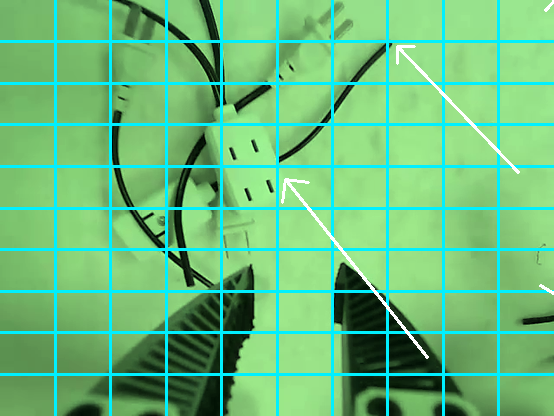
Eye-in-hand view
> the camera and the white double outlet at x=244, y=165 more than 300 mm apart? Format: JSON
{"result": false}
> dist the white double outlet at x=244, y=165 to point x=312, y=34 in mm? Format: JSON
{"result_mm": 77}
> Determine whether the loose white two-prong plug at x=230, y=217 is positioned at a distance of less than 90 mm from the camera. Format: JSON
{"result": false}
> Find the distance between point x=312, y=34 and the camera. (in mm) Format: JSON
{"result_mm": 205}
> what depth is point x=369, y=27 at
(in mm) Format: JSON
{"result_mm": 206}
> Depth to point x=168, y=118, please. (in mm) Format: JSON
{"result_mm": 214}
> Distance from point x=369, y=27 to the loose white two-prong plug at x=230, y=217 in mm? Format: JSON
{"result_mm": 126}
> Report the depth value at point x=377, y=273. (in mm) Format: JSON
{"result_mm": 244}
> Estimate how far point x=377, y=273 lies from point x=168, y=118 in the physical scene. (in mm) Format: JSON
{"result_mm": 154}
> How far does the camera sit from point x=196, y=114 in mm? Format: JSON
{"result_mm": 214}
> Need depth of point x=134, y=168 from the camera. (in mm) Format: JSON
{"result_mm": 221}
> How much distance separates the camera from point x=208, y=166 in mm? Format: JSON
{"result_mm": 220}
